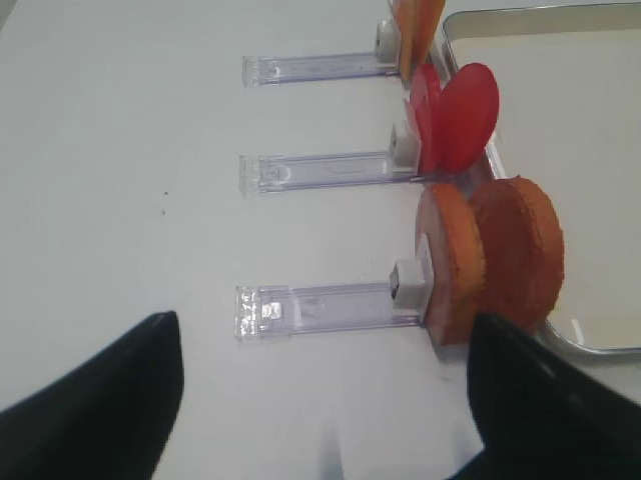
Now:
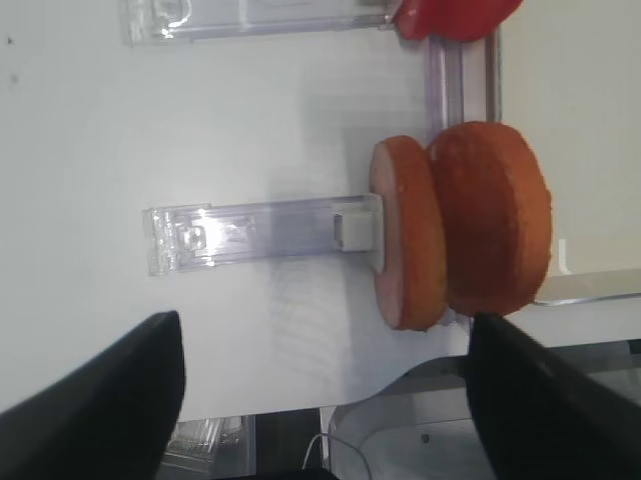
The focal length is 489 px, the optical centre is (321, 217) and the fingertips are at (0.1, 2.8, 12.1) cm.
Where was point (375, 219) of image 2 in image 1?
[423, 261]
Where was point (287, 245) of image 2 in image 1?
[352, 319]
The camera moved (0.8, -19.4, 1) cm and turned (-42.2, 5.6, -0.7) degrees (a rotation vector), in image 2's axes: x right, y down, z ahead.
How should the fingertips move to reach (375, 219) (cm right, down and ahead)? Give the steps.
Same point in image 1: (423, 261)
Lens distortion: small
Without the rotation = (423, 261) rotated by (42.2, -5.6, 0.7) degrees = (392, -148)
Shift in y = -148 − 219 = -367 px
Pixels from centre = -148 − 217 = -365 px
Depth = (focal length × move down − pixels from centre × move ahead) / shift = (489 × (-19.4) − (-365) × 1) / (-367) = (-9486.6 − (-365)) / (-367) = -9121.6 / (-367) = 24.9 cm
Right of the camera = (x − centre x) × depth / focal length = (375 − 321) × 24.9 / 489 = 2.7 cm
Down from the camera = (y − centre y) × depth / focal length = (219 − 217) × 24.9 / 489 = 0.1 cm
Offset = (right, down, depth) − fingertips = (2.7, 0.1, 24.9) − (0.1, 2.8, 12.1) = (2.6, -2.7, 12.8) cm
Between the fingers? no
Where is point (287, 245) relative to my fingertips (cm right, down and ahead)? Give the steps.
Same point in image 1: (352, 319)
Lens distortion: small
Without the rotation = (352, 319) rotated by (42.2, -5.6, 0.7) degrees = (304, -70)
Shift in y = -70 − 245 = -315 px
Pixels from centre = -70 − 217 = -287 px
Depth = (focal length × move down − pixels from centre × move ahead) / shift = (489 × (-19.4) − (-287) × 1) / (-315) = (-9486.6 − (-287)) / (-315) = -9199.6 / (-315) = 29.2 cm
Right of the camera = (x − centre x) × depth / focal length = (287 − 321) × 29.2 / 489 = -2.0 cm
Down from the camera = (y − centre y) × depth / focal length = (245 − 217) × 29.2 / 489 = 1.7 cm
Offset = (right, down, depth) − fingertips = (-2.0, 1.7, 29.2) − (0.1, 2.8, 12.1) = (-2.1, -1.1, 17.1) cm
Between the fingers? no
